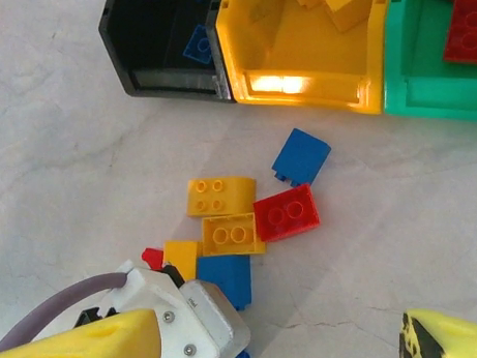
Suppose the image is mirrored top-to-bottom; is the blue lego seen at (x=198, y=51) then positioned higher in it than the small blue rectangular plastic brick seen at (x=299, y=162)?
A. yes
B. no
B
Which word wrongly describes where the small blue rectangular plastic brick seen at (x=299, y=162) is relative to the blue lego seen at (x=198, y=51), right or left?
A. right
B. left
B
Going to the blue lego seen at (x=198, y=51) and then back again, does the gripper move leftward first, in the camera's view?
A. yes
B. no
A
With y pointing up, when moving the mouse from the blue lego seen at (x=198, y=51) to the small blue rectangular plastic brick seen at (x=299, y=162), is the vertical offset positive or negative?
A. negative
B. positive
A
